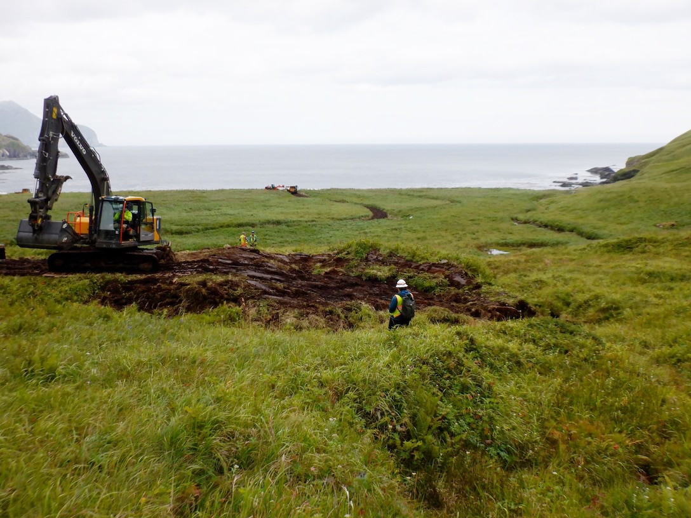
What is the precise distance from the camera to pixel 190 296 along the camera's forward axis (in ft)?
45.0

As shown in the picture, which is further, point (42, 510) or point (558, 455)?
point (558, 455)

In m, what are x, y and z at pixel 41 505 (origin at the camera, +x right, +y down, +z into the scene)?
(-2.66, 2.16, 3.62)

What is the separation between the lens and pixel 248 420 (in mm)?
5570

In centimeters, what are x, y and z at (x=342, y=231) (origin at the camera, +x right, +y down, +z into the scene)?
(-35, -281, 4209)

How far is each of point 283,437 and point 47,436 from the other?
2674 millimetres

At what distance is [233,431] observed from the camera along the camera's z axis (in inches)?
211

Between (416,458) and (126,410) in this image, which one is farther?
(416,458)

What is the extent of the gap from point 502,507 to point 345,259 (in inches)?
696

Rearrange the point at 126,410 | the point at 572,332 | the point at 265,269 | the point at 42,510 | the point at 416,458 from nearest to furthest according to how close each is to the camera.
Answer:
1. the point at 42,510
2. the point at 126,410
3. the point at 416,458
4. the point at 572,332
5. the point at 265,269

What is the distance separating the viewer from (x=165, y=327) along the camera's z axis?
10.5 meters

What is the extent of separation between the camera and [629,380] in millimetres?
9477

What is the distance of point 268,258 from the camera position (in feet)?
70.5

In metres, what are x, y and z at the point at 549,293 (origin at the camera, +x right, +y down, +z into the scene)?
(9.13, 1.55, 18.58)

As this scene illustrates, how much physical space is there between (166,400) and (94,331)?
4.34 m

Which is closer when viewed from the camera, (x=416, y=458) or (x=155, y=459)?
(x=155, y=459)

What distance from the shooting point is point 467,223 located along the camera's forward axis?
4731cm

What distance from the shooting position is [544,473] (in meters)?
6.68

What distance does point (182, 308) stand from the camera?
12.9 m

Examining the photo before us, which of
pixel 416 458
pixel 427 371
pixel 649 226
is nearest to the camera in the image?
pixel 416 458

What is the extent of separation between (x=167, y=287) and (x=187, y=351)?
698cm

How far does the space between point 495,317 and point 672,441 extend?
7.60 meters

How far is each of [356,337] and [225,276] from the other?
749cm
